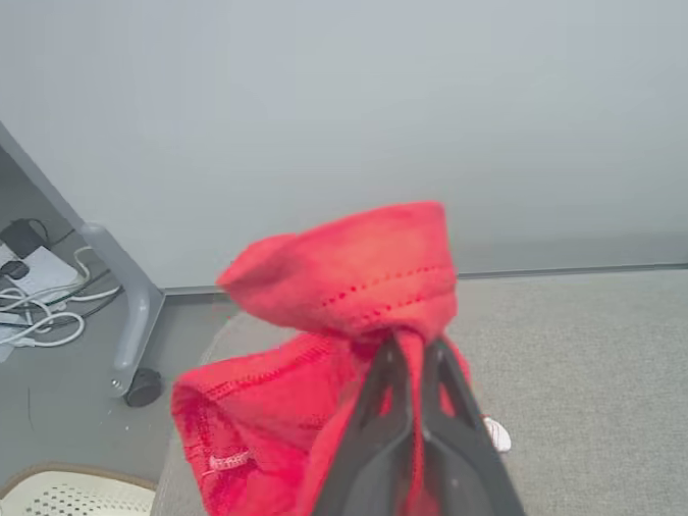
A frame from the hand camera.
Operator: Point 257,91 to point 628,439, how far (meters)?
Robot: 0.51
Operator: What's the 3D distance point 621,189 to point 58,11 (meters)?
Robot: 0.68
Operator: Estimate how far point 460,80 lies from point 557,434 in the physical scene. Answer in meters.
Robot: 0.39
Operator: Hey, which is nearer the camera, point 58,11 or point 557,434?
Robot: point 557,434
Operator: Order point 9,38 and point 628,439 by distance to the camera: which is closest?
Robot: point 628,439
